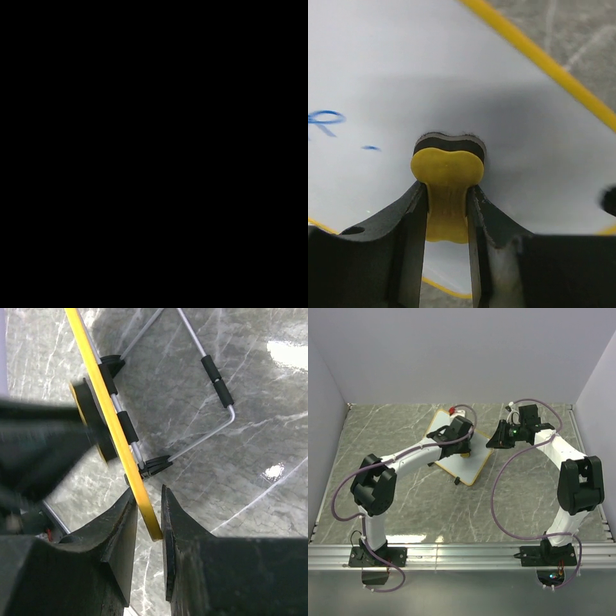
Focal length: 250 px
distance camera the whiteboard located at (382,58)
~121 mm
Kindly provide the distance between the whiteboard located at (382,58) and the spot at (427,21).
~30 mm
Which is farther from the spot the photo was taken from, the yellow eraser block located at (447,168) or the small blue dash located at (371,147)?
the small blue dash
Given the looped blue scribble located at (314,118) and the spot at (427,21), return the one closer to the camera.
the spot at (427,21)
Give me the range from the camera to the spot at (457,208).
~137 mm
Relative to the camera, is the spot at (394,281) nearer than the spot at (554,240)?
no
